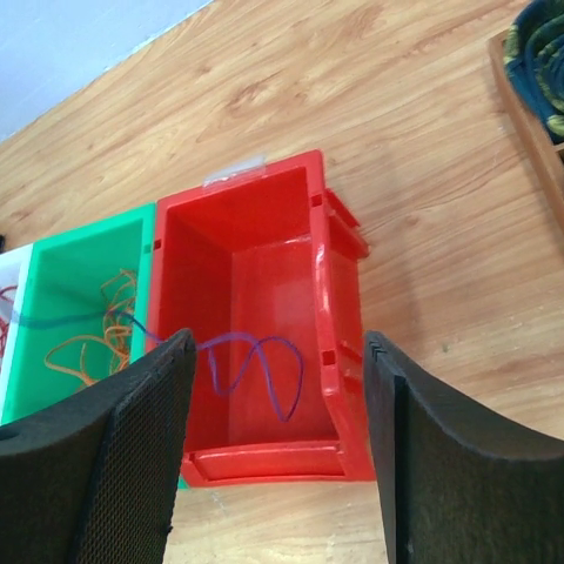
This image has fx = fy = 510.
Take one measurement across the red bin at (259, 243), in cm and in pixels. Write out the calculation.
Actual size ≈ 18.0 cm
Edges: (253, 171), (264, 480)
Size in pixels = √((264 - 253)² + (480 - 171)²) = 309 px
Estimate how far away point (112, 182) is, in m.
0.497
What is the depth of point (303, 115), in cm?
41.2
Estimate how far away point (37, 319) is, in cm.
36.4
